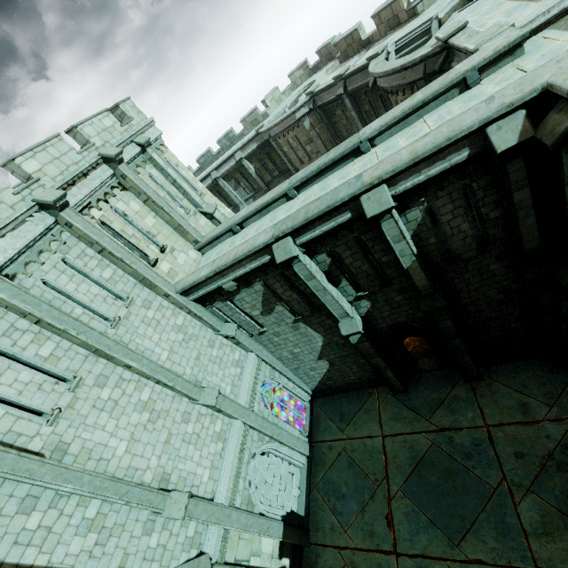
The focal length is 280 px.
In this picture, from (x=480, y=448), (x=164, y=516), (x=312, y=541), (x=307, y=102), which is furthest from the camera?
(x=307, y=102)

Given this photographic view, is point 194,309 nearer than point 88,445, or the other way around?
point 88,445

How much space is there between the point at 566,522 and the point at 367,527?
651cm

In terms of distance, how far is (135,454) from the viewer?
8891 mm

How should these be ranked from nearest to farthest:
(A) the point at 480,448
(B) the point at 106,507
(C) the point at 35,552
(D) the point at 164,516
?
(C) the point at 35,552
(B) the point at 106,507
(D) the point at 164,516
(A) the point at 480,448

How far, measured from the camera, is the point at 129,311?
1055 centimetres

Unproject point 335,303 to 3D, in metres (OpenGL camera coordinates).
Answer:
(2.02, -0.78, -11.06)

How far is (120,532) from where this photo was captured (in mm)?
7883

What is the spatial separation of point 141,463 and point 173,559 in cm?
290

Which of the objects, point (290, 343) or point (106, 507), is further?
point (290, 343)

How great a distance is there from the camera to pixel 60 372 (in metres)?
8.26

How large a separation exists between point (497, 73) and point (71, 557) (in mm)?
17178

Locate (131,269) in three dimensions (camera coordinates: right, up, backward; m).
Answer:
(-5.79, 0.56, -10.80)

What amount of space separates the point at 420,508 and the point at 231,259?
11892 millimetres

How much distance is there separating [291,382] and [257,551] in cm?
712

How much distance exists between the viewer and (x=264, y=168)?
97.0ft

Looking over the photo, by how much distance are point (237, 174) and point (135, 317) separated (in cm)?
2361

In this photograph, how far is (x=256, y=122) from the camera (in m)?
29.8

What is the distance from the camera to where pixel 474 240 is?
350 inches

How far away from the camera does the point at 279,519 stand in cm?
1195

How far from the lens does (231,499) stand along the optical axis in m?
10.3

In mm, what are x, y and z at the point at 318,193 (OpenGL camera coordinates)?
(1281, 3411, -10648)

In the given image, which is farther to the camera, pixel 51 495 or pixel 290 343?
pixel 290 343
